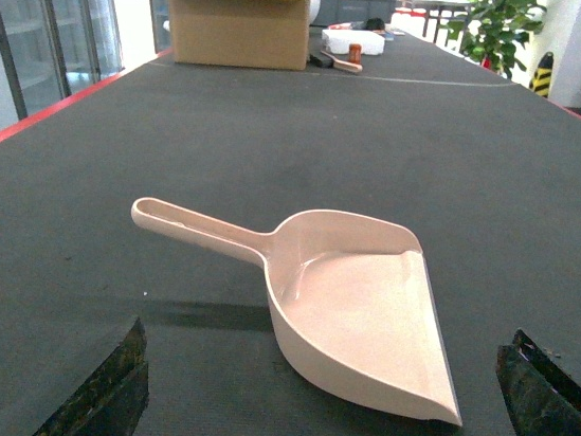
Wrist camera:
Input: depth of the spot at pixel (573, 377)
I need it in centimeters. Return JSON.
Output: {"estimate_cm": 7.8}
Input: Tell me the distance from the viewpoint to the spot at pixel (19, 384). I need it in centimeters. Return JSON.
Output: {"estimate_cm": 31.7}
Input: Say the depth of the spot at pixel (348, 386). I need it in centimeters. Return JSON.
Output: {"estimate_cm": 29.4}
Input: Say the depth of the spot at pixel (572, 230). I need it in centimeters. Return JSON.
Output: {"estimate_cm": 56.0}
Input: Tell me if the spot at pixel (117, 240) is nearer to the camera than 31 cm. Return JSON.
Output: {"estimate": false}
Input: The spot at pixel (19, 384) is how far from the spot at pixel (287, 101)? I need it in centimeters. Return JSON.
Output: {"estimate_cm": 90.3}
